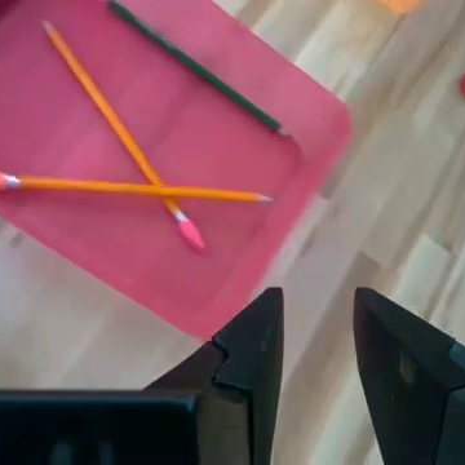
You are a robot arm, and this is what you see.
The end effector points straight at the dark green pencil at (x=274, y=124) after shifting 2.1 cm left and 2.4 cm up.
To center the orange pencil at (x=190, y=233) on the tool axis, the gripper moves 8.1 cm left and 4.6 cm down.
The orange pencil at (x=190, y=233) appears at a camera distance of 30.4 cm.
